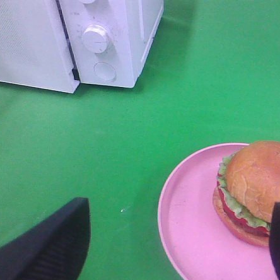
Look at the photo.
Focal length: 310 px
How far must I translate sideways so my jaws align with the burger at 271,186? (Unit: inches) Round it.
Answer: 4 in to the right
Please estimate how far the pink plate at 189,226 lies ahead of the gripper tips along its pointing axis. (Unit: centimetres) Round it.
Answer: about 22 cm
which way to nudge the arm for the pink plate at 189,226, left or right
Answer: right
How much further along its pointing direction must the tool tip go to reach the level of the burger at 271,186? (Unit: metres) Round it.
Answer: about 0.17 m
